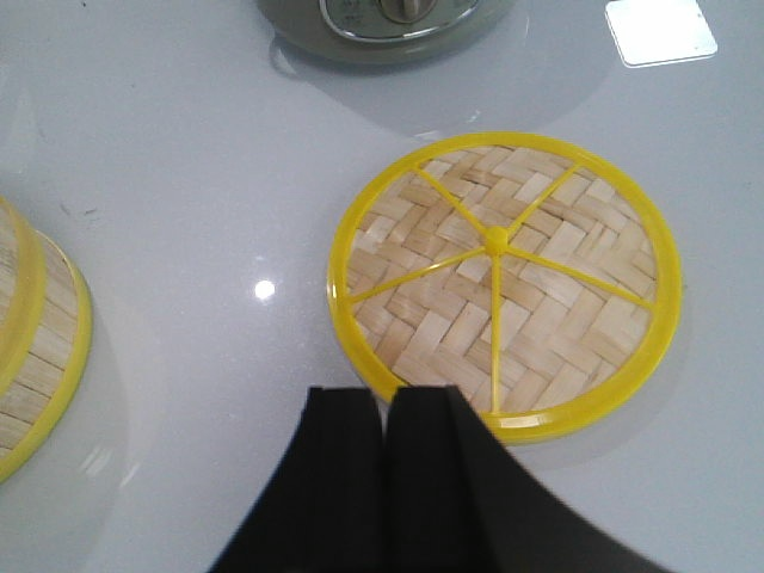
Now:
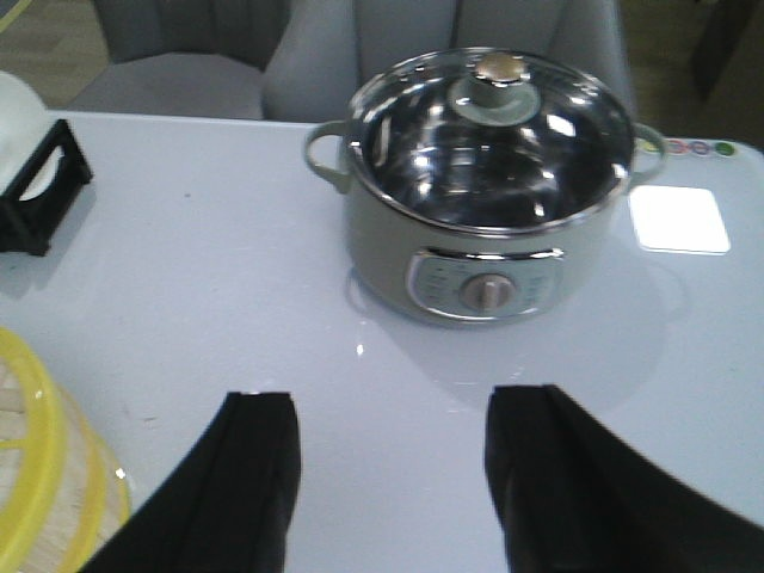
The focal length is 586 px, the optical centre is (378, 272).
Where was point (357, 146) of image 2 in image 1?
out of view
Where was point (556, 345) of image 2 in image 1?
[503, 65]
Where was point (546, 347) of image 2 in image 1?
[492, 69]
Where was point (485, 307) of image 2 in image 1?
[411, 17]
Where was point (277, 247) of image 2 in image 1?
[193, 33]
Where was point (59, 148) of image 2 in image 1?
out of view
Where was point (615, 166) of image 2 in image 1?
out of view
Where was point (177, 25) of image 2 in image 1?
out of view
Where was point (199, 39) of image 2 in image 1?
out of view
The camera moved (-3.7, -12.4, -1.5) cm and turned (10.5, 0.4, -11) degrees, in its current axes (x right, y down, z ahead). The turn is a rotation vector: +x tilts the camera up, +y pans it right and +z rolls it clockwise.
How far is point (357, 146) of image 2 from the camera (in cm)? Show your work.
Same point in image 1: out of view, so can't triangulate
Depth ≈ 47.8 cm
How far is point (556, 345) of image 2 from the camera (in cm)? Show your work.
Same point in image 1: (503, 65)
Lens distortion: small
Without the rotation = (503, 65) rotated by (-10.5, -0.4, 11) degrees = (519, 205)
Parallax in y = 205 - 345 = -140 px
Pixels from centre = 205 - 272 = -67 px
Depth = (focal length · move down - pixels from centre · move ahead) / parallax = (586 · (-12.4) - (-67) · (-1.5)) / (-140) = (-7266.4 - 100.5) / (-140) = -7366.9 / (-140) = 52.6 cm
